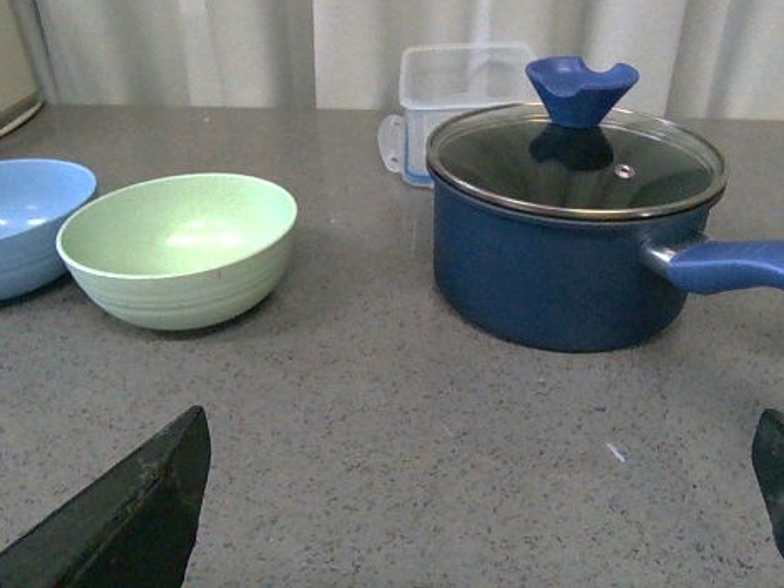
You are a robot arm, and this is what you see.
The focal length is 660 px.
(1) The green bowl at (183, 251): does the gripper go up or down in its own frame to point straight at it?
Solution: Down
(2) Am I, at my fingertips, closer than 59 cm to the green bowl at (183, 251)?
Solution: Yes
